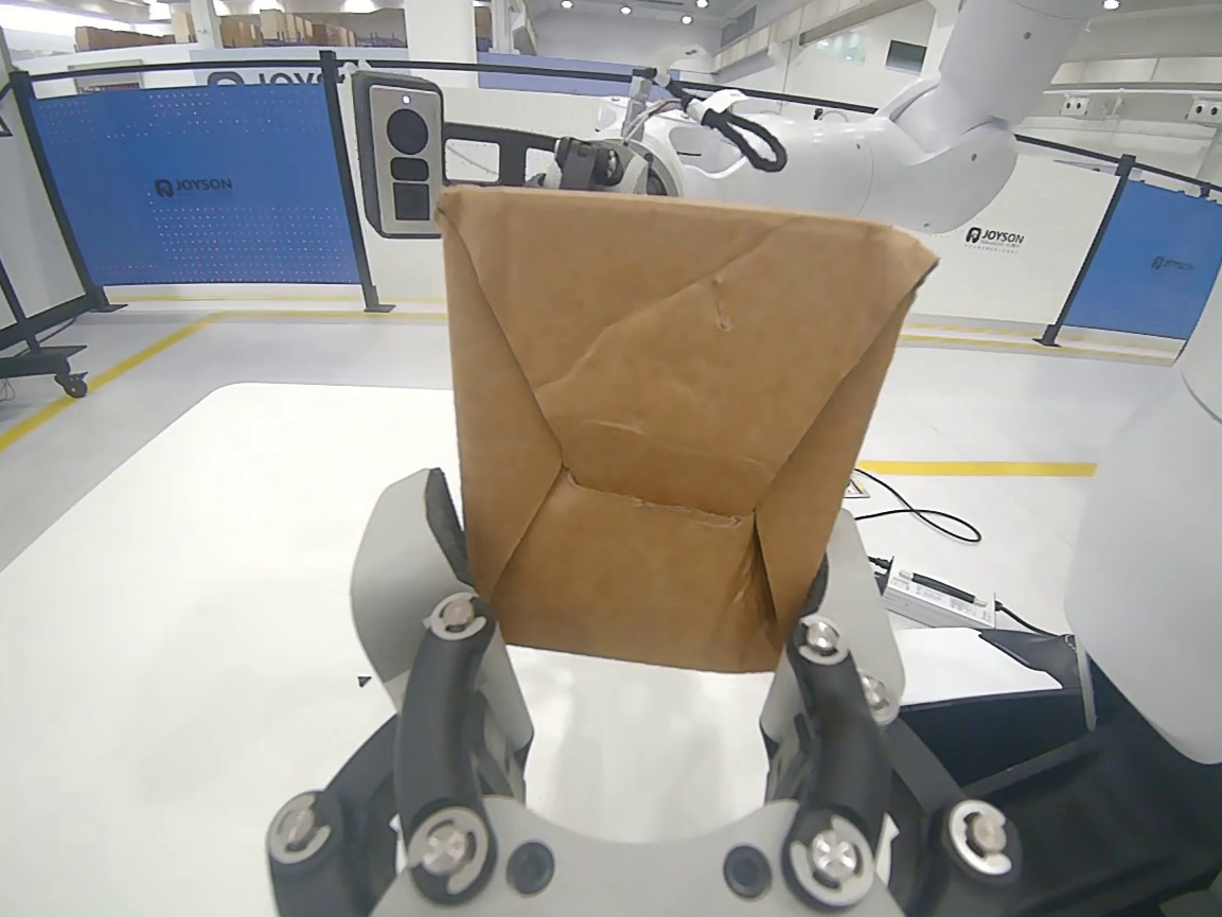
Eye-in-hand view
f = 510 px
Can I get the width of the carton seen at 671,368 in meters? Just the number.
0.074

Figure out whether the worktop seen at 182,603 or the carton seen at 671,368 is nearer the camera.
carton

